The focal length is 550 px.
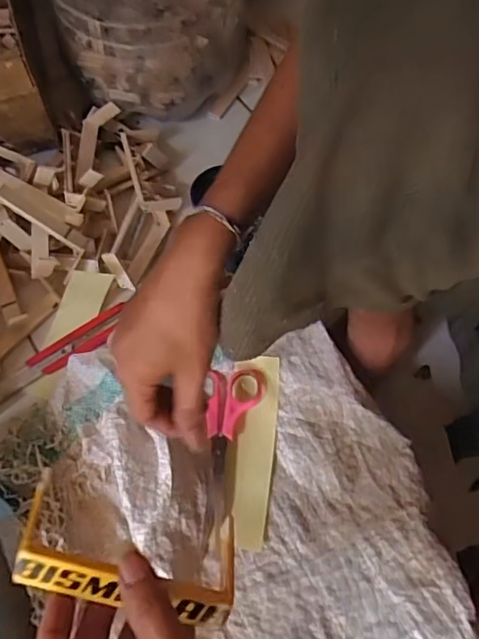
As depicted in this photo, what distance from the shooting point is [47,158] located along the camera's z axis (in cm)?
68.0

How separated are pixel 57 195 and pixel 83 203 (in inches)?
2.14

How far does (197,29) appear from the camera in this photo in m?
0.583

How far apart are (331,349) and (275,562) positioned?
0.177 meters

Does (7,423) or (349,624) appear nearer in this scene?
(349,624)

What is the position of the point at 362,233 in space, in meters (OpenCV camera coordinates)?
(0.064, -0.047, 0.295)

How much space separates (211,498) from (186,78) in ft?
1.494

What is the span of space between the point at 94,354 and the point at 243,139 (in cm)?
26.8

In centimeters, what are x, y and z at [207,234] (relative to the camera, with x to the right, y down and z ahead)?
(-2.1, -5.7, 35.8)

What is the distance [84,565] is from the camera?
0.293 meters

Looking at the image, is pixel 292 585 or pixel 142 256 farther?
pixel 142 256

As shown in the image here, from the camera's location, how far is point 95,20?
51.8 centimetres

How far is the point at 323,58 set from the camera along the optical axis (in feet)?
0.669

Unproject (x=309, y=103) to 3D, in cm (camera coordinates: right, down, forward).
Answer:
(2.9, -9.0, 22.0)

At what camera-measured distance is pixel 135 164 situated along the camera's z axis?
63.5 cm

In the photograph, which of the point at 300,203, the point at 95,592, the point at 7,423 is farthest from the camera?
the point at 7,423

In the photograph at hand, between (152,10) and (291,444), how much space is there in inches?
17.42

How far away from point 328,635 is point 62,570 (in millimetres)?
212

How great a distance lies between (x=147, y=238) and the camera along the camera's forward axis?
0.649 metres

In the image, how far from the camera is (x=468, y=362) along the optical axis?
500 mm

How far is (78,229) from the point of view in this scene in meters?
0.593

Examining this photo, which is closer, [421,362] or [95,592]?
[95,592]

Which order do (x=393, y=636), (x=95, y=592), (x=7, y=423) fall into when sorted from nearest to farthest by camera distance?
(x=95, y=592) → (x=393, y=636) → (x=7, y=423)
